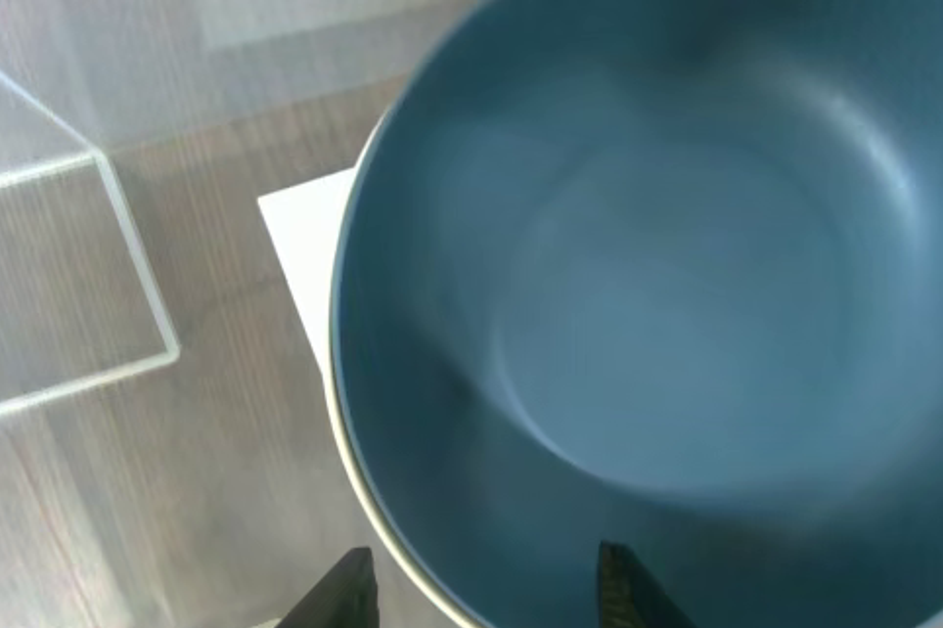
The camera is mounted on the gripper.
Input: The blue bowl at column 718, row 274 — how much sideways and how much up or down to line up? (in centimeters)
Output: Right: 8.3 cm, then up: 0.5 cm
Input: if the hand moves 7 cm straight ahead, does it still fall short of the blue bowl
Reply YES or NO.
Output: YES
